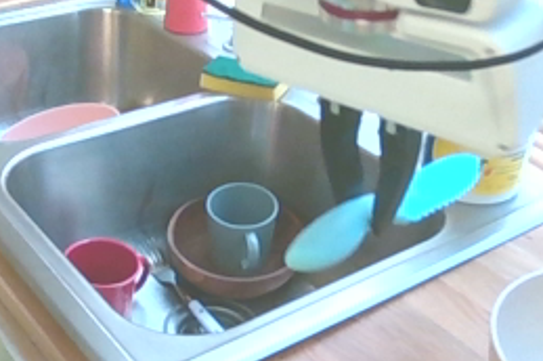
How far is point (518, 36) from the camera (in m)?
0.40
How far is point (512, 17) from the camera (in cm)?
39.7
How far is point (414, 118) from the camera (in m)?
0.47
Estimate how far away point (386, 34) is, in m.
0.45
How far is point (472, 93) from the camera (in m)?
0.43
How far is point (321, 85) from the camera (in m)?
0.51
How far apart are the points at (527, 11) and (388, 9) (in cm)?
6.8
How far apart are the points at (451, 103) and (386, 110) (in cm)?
4.5
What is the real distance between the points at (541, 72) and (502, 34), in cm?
3.6
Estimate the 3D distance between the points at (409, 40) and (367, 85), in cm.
4.0
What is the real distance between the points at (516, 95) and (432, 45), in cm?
5.3
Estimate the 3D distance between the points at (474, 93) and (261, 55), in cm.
14.9
